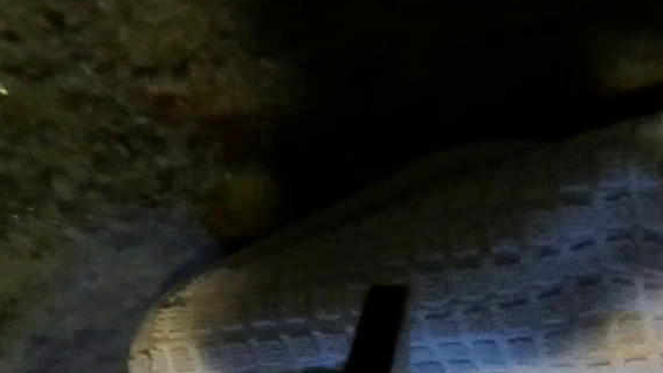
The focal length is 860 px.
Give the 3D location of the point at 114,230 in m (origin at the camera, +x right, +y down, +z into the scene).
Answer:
(-0.083, 0.018, 0.351)

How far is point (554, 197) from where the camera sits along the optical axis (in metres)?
0.256

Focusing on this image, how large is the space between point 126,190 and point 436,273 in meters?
0.133

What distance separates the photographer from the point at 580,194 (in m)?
0.253

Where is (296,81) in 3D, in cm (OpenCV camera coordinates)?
(-1.1, -3.6, 30.4)

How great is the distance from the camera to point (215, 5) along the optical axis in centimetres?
29.2

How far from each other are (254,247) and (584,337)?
12.2cm

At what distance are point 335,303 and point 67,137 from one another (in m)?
0.124

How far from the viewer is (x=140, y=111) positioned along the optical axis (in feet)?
1.044

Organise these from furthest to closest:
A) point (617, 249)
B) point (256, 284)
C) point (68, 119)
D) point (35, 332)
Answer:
point (35, 332)
point (68, 119)
point (256, 284)
point (617, 249)

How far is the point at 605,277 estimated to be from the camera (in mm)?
252

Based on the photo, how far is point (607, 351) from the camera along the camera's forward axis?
259 millimetres

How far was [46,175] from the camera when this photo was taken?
339mm

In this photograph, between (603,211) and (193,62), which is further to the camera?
(193,62)

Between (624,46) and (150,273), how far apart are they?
0.207 meters

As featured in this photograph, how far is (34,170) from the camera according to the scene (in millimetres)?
338

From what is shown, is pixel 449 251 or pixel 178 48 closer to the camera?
pixel 449 251

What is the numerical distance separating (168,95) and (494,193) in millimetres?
121

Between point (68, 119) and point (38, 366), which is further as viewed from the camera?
point (38, 366)

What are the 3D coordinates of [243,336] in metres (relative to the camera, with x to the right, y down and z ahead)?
(-0.027, 0.048, 0.278)

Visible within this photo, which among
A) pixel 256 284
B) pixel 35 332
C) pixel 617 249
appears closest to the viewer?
pixel 617 249

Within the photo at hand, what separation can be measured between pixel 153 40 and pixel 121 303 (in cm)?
12.4

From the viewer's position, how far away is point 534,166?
26.6 centimetres
